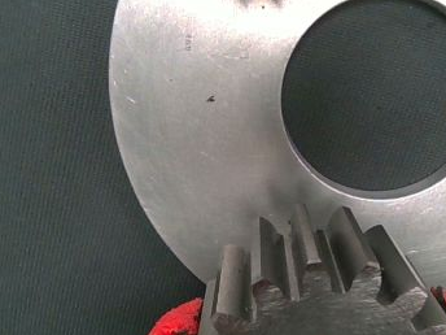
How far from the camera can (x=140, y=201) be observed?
13.4 cm

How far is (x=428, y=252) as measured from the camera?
12.6cm

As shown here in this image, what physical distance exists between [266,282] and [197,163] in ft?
0.197

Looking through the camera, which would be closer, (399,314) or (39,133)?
(399,314)

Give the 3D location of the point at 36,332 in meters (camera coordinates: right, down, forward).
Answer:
(-0.057, 0.051, 0.157)

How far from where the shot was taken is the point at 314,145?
5.10 inches

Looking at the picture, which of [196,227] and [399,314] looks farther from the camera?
[196,227]

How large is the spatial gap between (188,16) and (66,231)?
0.229ft

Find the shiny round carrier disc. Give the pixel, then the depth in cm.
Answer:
(205, 66), 12.3 cm

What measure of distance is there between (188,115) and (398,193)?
57 millimetres

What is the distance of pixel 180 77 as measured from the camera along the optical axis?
0.124m

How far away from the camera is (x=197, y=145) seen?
128 mm

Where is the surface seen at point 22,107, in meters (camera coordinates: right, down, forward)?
(-0.053, -0.016, 0.139)

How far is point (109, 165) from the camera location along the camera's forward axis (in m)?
0.139

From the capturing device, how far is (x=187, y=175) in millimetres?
130

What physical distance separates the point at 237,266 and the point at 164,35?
0.063 metres

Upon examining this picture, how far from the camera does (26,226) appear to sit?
0.485 ft
